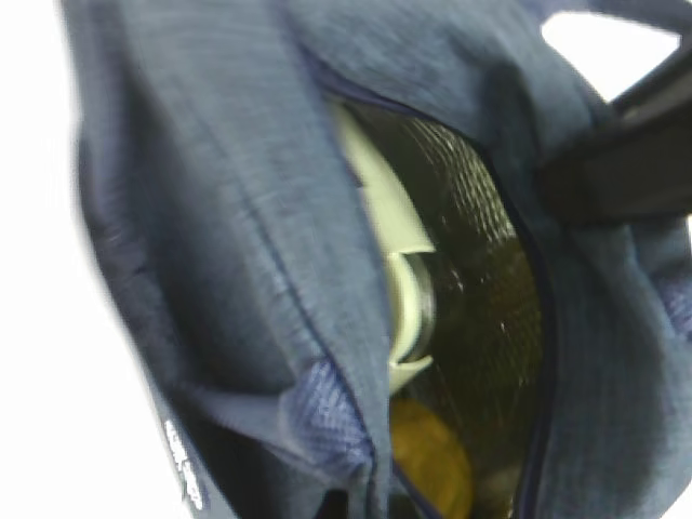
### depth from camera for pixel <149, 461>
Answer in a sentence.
As far as I can tell, pixel <149, 461> is 22.9 cm from the camera.

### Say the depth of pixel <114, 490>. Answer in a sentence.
Measured from the camera, pixel <114, 490> is 22.5 cm away.

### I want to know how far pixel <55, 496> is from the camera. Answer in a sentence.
From the lens, pixel <55, 496> is about 22.0 cm away.

